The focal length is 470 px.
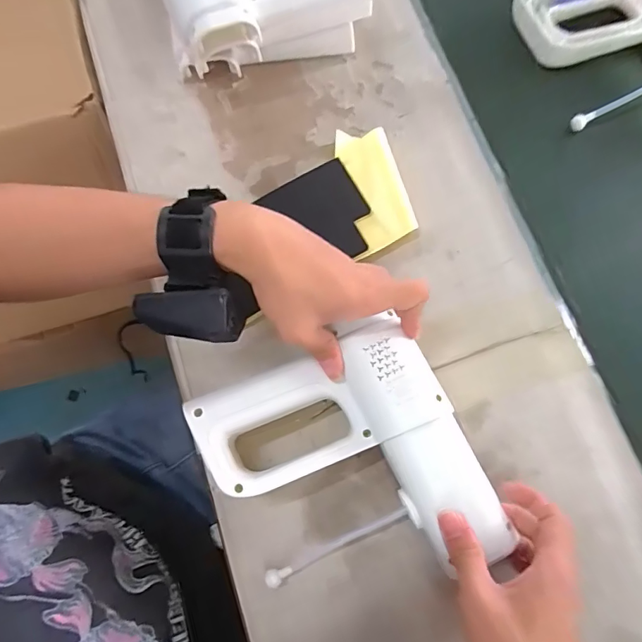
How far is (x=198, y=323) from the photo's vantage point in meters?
0.302

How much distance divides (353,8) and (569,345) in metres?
0.372

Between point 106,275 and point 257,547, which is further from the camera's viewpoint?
point 257,547

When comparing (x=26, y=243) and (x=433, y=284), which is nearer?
(x=26, y=243)

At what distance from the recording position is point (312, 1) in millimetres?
443

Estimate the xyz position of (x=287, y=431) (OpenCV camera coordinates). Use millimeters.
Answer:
(-27, 95, 392)

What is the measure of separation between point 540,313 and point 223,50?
385mm

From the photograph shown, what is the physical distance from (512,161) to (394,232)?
191 mm

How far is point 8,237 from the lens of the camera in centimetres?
31.4

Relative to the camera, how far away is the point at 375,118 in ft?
1.569

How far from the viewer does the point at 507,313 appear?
0.406 metres

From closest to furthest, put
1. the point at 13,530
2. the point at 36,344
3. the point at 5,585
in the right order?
the point at 5,585
the point at 13,530
the point at 36,344

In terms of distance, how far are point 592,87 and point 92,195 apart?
47.7 centimetres

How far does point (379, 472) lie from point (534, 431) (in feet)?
0.439

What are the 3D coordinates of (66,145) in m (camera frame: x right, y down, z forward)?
(-0.268, -0.185, 0.527)

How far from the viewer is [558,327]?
1.312 feet

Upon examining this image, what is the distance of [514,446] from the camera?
0.372m

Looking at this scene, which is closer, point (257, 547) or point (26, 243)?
point (26, 243)

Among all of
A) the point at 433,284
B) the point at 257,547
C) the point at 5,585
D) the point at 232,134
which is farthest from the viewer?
the point at 232,134

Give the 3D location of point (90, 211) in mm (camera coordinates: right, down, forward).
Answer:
(-146, -69, 312)

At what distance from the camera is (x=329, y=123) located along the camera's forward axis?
480 mm

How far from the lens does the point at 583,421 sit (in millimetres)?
370

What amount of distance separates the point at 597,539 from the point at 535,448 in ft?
0.262
